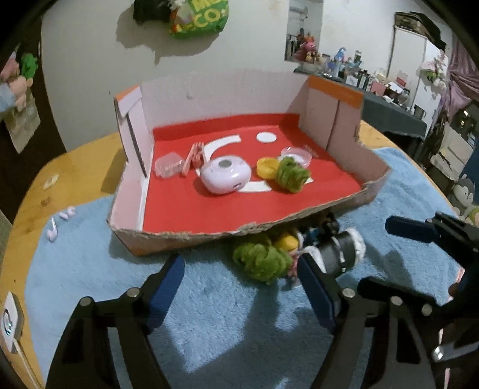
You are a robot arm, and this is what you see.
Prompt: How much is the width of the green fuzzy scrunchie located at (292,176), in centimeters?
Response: Approximately 3.1 cm.

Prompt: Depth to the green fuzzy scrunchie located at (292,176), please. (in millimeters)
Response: 178 mm.

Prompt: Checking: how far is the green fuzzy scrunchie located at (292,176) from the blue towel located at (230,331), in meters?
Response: About 0.151 m.

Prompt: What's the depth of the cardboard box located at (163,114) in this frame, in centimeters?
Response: Its depth is about 23.7 cm.

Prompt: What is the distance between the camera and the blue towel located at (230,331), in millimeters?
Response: That's 109 mm.

